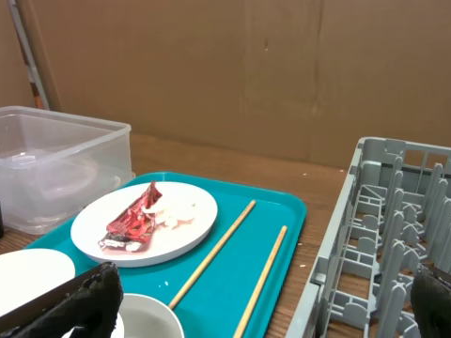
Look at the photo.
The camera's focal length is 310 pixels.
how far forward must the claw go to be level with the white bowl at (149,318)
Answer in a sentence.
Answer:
Along the tool axis, the white bowl at (149,318) sits beyond the tool tip by 10.6 centimeters.
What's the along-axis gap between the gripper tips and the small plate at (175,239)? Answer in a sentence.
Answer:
Looking down the gripper's axis, the fingertips are behind the small plate at (175,239) by 24.4 centimeters.
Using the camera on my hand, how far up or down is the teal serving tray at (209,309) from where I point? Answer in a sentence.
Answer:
On the wrist cam picture, the teal serving tray is away from where the fingers aim, vertically, by 18.2 centimeters down.
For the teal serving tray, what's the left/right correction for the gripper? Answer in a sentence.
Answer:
The off-center distance of the teal serving tray from the gripper centerline is 5.5 centimeters to the left.
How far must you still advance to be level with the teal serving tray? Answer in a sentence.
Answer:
The forward distance from the fingertips along the tool axis to the teal serving tray is 14.4 centimeters.
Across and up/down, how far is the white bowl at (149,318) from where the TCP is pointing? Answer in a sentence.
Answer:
Pointing the fingers straight at the white bowl at (149,318) calls for a shift of 9.7 centimeters to the left and 15.0 centimeters down.
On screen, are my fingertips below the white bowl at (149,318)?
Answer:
No.
